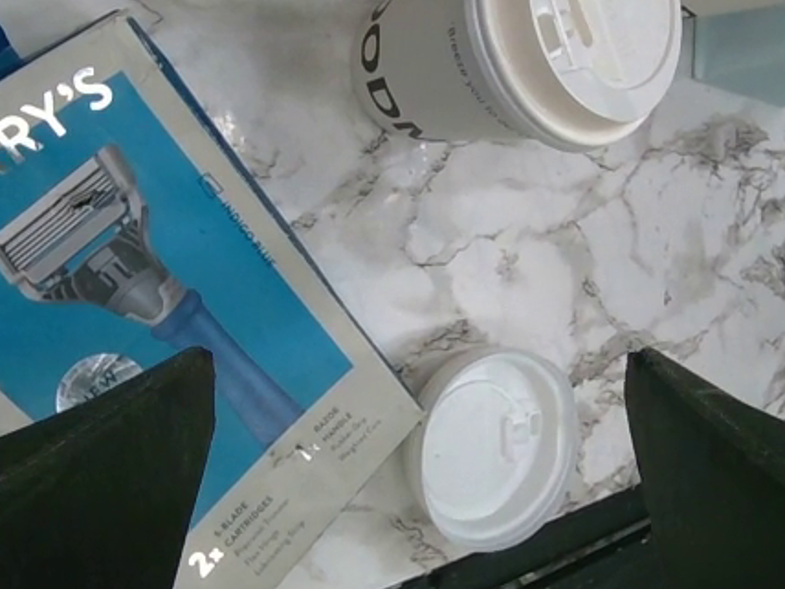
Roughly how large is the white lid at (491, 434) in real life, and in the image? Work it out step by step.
Actual size ≈ 9.0 cm
Endpoints: (491, 351), (491, 549)
Apparent size = 549 - 351 = 198 px
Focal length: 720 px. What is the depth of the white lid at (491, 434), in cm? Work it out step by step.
Depth = focal length * actual size / apparent size = 720 * 9.0 / 198 = 32.7 cm
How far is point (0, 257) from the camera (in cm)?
21.2
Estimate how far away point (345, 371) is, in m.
0.28
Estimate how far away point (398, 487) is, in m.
0.33
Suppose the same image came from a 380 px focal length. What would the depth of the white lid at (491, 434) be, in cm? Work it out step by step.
Depth = focal length * actual size / apparent size = 380 * 9.0 / 198 = 17.3 cm
